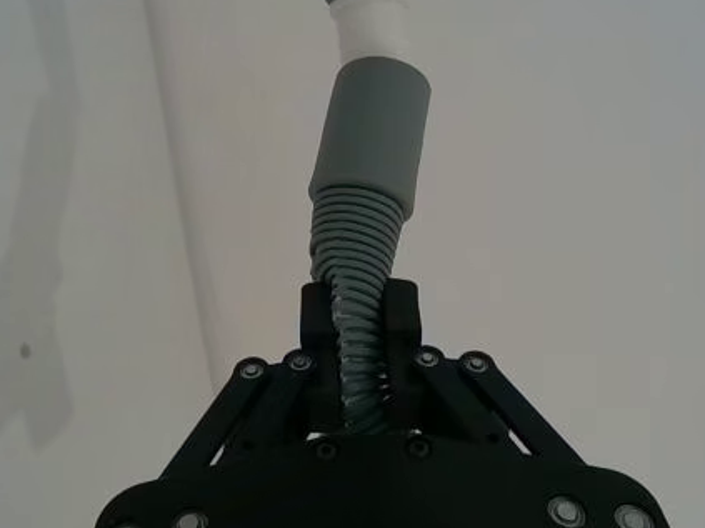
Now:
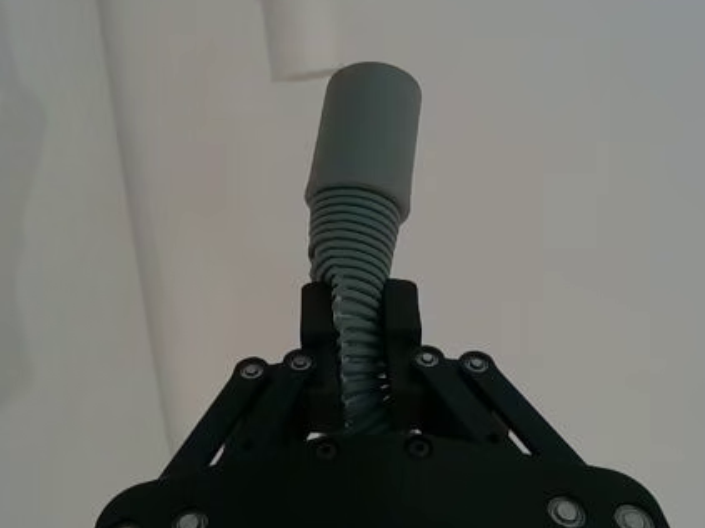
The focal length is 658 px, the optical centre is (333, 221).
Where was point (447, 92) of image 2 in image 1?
[489, 110]
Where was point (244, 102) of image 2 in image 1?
[291, 126]
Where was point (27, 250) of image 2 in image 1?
[110, 264]
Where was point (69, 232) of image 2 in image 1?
[145, 247]
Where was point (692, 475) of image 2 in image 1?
out of view
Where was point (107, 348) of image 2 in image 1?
[180, 359]
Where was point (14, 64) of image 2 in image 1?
[95, 89]
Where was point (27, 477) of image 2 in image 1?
[116, 479]
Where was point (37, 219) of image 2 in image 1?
[118, 234]
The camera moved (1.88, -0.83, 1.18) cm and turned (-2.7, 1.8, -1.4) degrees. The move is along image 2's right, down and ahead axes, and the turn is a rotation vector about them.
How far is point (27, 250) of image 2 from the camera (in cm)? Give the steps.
In image 1: (110, 264)
Lens distortion: small
With the camera's turn undone = (110, 264) rotated by (2.7, -1.8, 1.4) degrees = (87, 227)
Parallax in x = 87 - 27 = 60 px
Pixels from centre = 87 - 333 = -246 px
Depth = (focal length * move right - pixels from centre * move ahead) / parallax = (658 * 1.88 - (-246) * 1.18) / 60 = (1237.04 - (-290.28)) / 60 = 1527.32 / 60 = 25.5 cm
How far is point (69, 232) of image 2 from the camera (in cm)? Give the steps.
In image 1: (145, 247)
Lens distortion: small
With the camera's turn undone = (145, 247) rotated by (2.7, -1.8, 1.4) degrees = (122, 211)
Parallax in x = 122 - 69 = 53 px
Pixels from centre = 122 - 333 = -211 px
Depth = (focal length * move right - pixels from centre * move ahead) / parallax = (658 * 1.88 - (-211) * 1.18) / 53 = (1237.04 - (-248.98)) / 53 = 1486.02 / 53 = 28.0 cm
